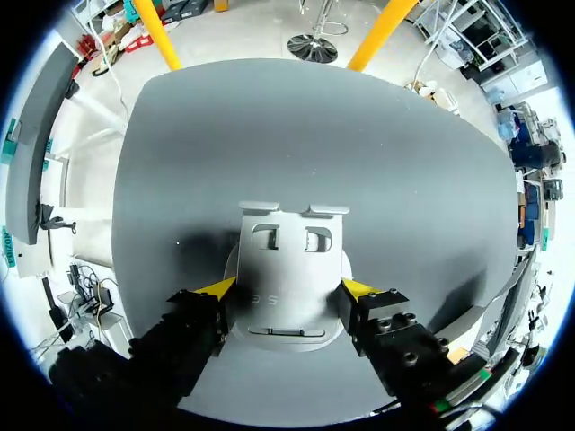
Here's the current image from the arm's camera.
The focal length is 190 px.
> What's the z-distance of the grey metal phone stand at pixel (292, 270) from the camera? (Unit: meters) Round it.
About 0.09 m
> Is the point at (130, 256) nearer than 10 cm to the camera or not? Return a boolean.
False
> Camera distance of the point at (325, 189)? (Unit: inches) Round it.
About 8 in
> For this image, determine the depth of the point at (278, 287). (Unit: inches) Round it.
About 4 in
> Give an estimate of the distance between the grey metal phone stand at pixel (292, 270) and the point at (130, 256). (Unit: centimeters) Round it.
About 22 cm
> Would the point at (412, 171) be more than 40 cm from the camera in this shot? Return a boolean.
False
